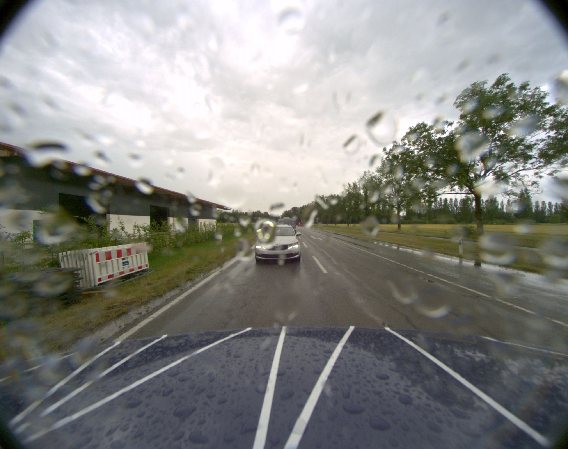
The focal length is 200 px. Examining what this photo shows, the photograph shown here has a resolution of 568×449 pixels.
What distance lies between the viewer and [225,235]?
24.2m

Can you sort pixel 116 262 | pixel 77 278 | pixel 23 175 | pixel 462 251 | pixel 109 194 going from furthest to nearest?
pixel 109 194 > pixel 23 175 > pixel 462 251 > pixel 116 262 > pixel 77 278

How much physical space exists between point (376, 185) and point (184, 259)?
28942 mm

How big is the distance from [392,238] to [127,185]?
107ft

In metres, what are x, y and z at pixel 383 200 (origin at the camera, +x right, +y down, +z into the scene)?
(15.36, -4.11, 31.15)

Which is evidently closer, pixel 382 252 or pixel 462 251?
pixel 382 252

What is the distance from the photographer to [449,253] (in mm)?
9284

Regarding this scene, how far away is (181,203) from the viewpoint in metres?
45.2

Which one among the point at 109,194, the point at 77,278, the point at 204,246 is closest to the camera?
the point at 77,278

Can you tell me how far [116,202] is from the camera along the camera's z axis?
91.5ft

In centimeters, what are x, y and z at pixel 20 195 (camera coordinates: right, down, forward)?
(-2355, -274, 1773)

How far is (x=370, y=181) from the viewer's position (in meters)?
33.8

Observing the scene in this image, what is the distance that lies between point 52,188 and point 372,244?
30.4 m

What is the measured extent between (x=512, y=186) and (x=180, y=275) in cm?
2698

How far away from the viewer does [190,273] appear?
620 cm

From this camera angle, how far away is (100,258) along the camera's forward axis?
5.80 meters

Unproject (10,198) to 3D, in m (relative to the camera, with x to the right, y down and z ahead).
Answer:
(-23.61, -2.43, 17.14)

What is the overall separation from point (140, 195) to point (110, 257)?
1288 inches

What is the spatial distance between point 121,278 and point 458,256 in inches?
517

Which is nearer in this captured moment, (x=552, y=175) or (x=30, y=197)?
(x=552, y=175)

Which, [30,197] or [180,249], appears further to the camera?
[30,197]

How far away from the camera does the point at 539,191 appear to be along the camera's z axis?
1676 centimetres

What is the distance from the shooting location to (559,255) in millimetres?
8379
